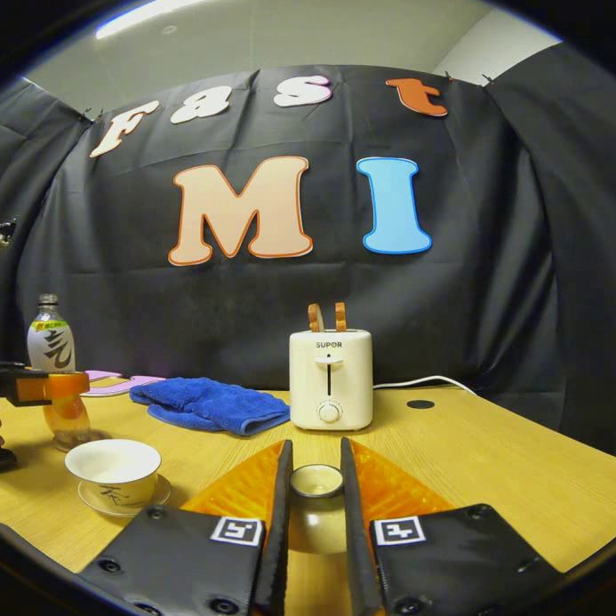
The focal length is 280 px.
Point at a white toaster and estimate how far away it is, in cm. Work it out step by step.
Pixel: (330, 354)
Endpoints: (290, 376), (371, 376)
Span in pixels = 371 − 290 = 81 px
Actual span ≈ 12.3 cm
Distance = focal length × actual span ÷ span in pixels = 280 × 12.3 ÷ 81 = 42.5 cm
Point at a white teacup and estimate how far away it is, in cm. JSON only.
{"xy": [116, 465], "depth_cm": 17.2}
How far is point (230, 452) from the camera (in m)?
0.34
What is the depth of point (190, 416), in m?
0.43
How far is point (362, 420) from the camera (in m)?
0.41
